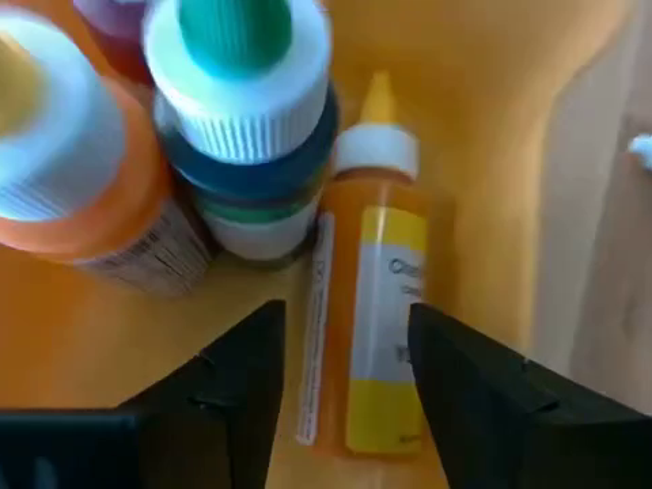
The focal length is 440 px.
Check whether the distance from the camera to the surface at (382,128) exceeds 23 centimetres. no
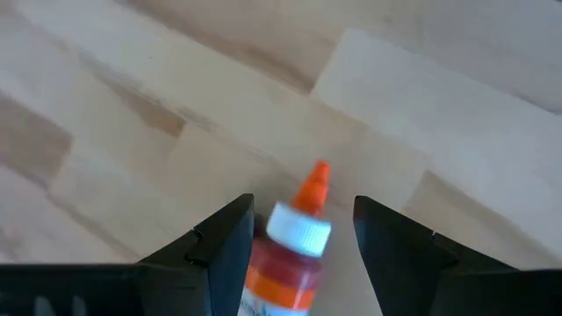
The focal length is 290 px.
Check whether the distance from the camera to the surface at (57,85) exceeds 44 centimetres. no
